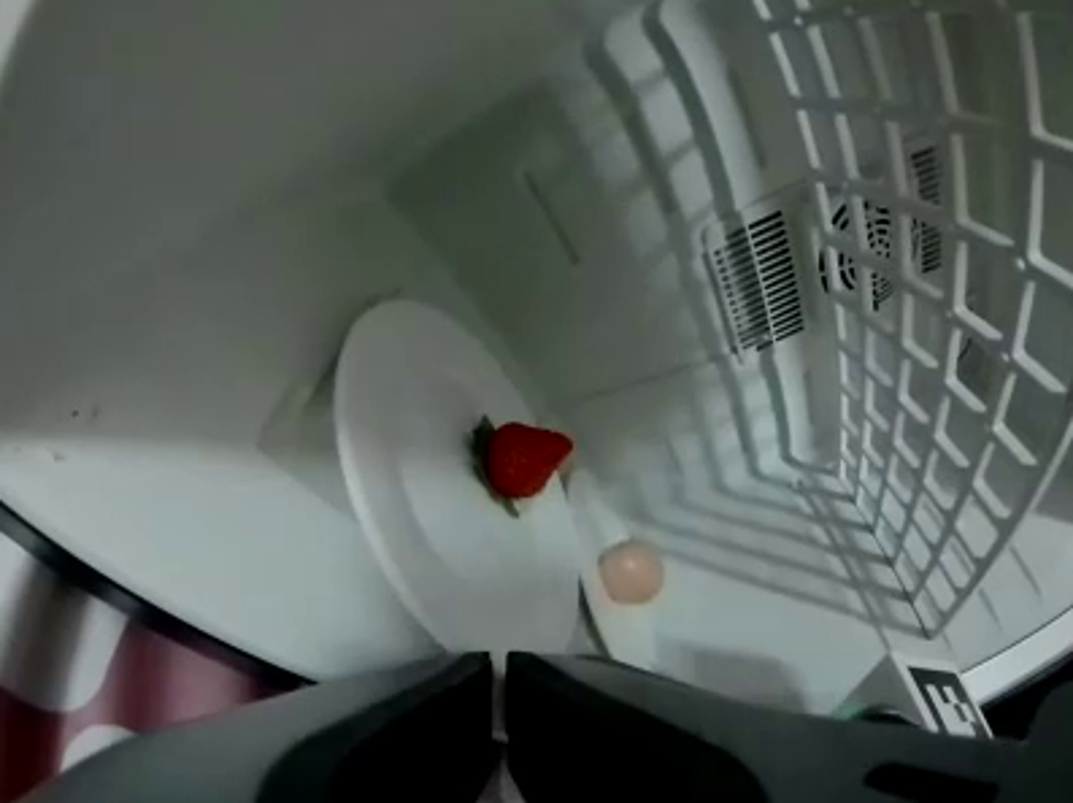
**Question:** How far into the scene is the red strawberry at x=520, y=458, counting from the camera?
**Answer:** 15.9 cm

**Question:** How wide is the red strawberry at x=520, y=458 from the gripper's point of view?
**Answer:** 3.1 cm

